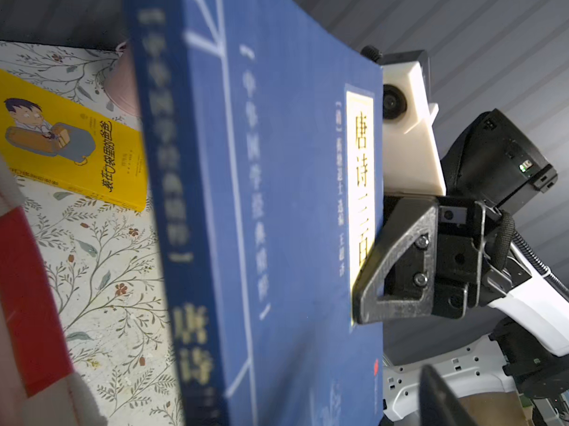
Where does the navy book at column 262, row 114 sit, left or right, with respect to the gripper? I'm going with left.
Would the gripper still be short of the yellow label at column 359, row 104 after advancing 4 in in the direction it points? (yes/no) No
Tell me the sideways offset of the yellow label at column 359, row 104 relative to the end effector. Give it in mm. Approximately 11 mm to the right.
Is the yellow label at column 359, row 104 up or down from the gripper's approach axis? Shift up.
